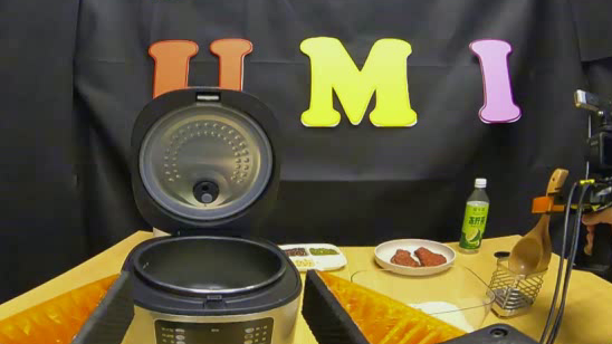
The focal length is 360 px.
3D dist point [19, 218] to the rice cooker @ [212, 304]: 75.0 cm
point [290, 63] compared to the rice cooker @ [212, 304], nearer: The rice cooker @ [212, 304]
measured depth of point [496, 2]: 93.7 cm
